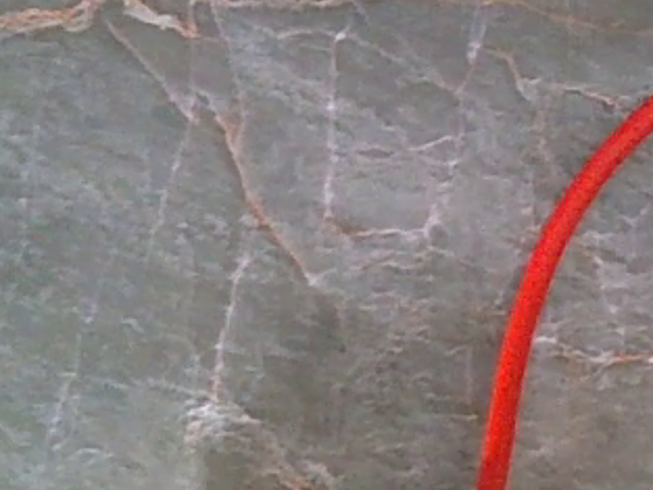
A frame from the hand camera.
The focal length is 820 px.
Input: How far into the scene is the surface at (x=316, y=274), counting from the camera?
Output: about 0.099 metres
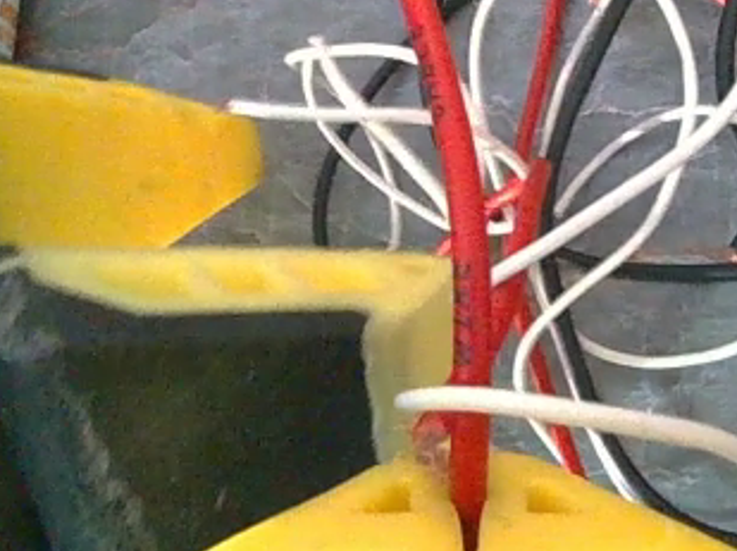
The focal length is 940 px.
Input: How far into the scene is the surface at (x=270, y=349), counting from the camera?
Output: about 0.097 metres
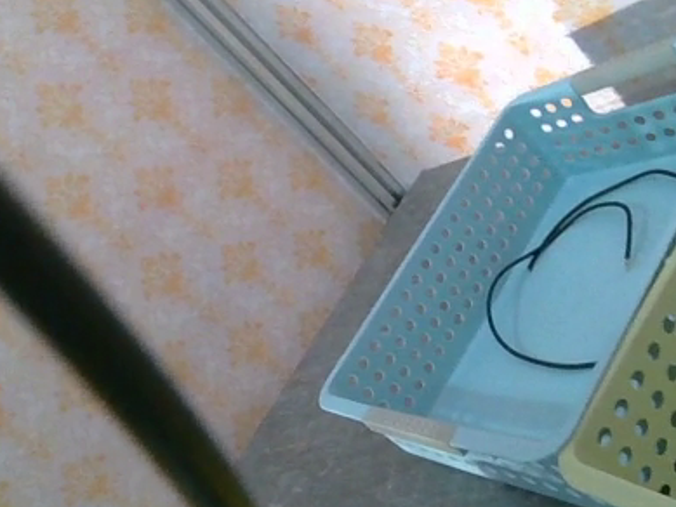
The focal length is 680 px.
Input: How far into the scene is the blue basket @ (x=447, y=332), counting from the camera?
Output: about 0.503 metres
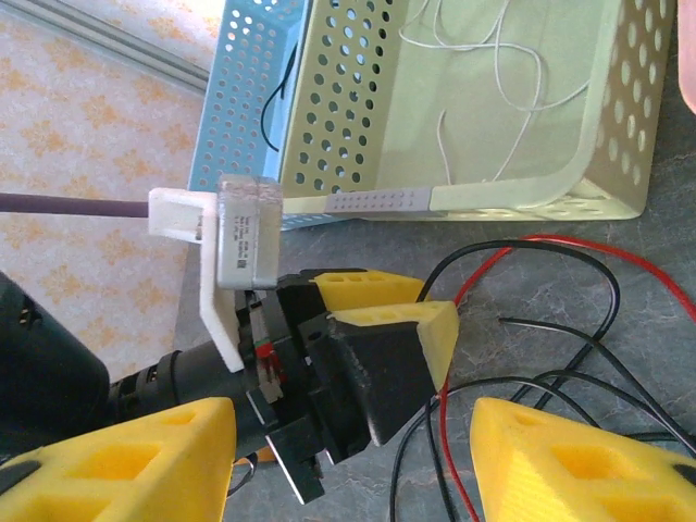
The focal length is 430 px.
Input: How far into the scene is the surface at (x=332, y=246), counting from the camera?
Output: about 0.375 metres
